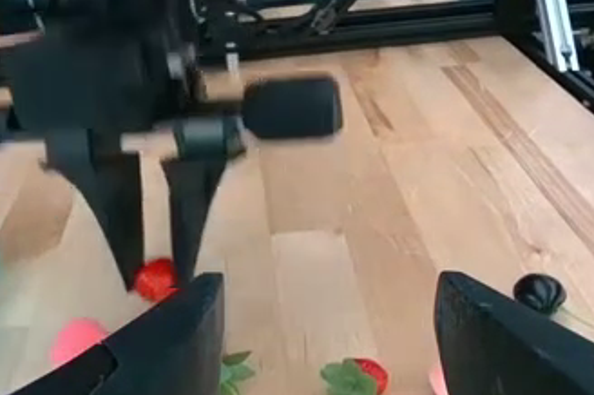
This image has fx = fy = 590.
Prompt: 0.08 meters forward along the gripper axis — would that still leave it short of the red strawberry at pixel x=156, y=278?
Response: Yep

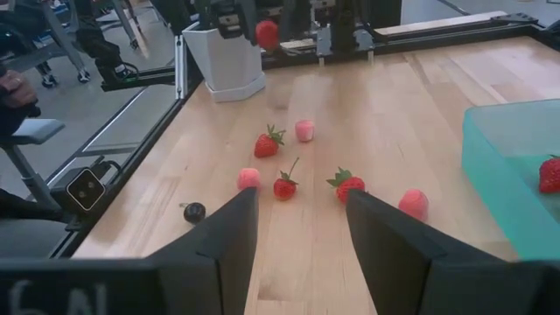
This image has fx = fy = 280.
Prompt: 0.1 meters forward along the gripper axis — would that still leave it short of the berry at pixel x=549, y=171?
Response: Yep

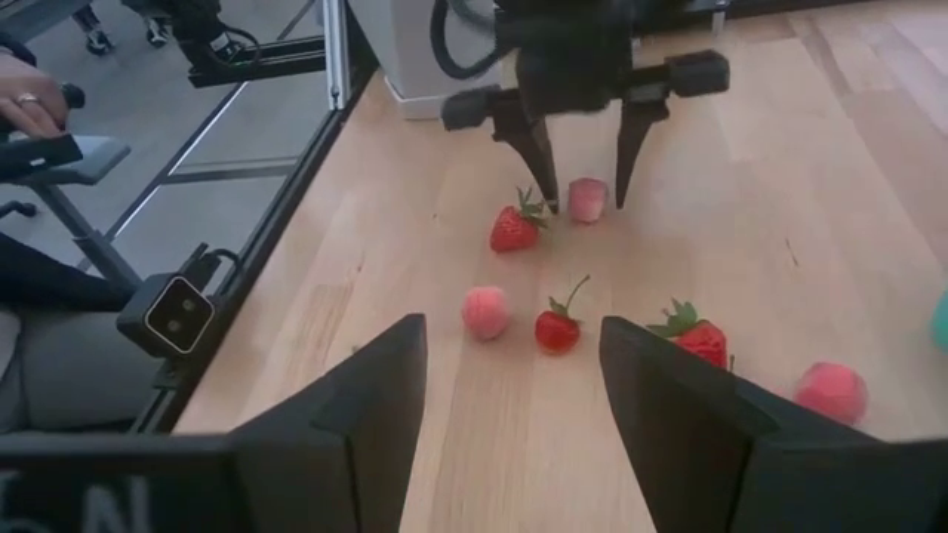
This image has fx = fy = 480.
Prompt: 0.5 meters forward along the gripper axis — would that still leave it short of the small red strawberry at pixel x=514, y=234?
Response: Nope

